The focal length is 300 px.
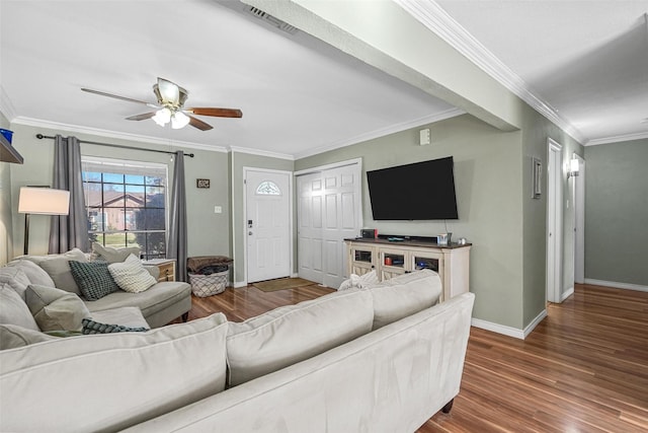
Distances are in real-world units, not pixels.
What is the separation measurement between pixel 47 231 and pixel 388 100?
172 inches

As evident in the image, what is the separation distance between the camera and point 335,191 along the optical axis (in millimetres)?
4906

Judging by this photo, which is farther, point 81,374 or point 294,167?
point 294,167

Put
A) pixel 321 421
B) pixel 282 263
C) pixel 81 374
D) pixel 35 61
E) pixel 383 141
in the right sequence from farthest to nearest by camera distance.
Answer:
pixel 282 263, pixel 383 141, pixel 35 61, pixel 321 421, pixel 81 374

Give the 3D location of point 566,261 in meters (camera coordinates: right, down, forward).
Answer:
(3.43, 0.63, 4.20)

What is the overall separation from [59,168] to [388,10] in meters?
4.25

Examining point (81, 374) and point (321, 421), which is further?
point (321, 421)

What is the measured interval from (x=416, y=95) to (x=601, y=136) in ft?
12.3

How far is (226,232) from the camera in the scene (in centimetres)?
519

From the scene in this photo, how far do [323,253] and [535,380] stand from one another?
340cm

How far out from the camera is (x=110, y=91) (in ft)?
9.07

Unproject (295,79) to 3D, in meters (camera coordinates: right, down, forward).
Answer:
(-0.25, -1.18, 2.57)

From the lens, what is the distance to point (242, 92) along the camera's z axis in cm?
285

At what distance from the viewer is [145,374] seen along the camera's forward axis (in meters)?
0.78

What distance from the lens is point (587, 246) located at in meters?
4.91

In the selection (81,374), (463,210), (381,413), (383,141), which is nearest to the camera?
(81,374)

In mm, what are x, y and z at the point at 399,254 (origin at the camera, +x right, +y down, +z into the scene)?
(859, 427, 3383)

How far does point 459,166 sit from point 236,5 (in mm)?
2697

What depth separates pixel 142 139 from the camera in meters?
4.38

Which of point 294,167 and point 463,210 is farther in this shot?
point 294,167

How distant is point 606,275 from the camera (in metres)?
4.75

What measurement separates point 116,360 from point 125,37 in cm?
210

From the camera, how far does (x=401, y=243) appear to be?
3363mm
